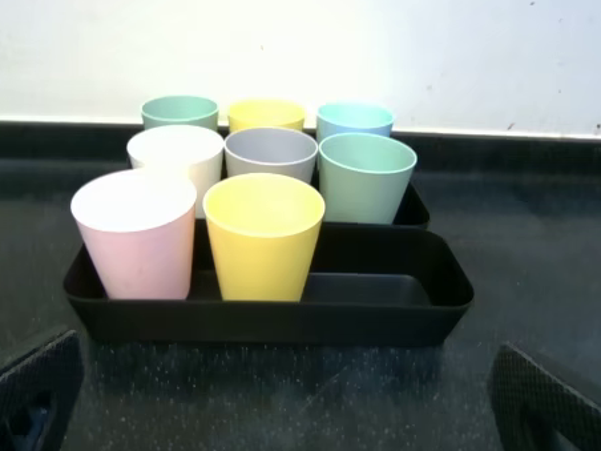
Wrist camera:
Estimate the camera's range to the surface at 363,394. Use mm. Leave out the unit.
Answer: 259
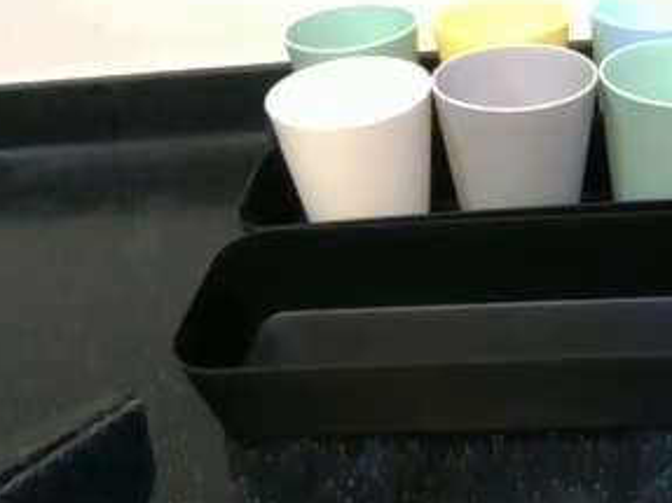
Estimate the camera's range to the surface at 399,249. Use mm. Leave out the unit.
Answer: 328
